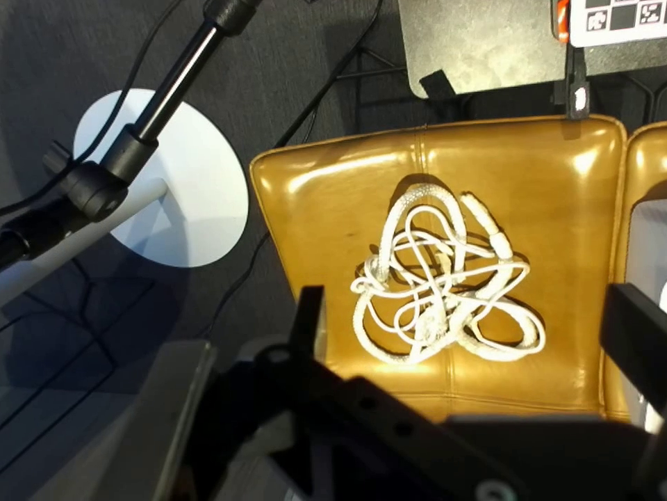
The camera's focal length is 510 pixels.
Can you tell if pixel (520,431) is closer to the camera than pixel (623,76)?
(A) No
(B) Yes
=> (B)
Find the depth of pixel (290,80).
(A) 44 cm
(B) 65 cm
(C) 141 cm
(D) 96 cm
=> (C)
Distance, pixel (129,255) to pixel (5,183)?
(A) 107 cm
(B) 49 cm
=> (B)
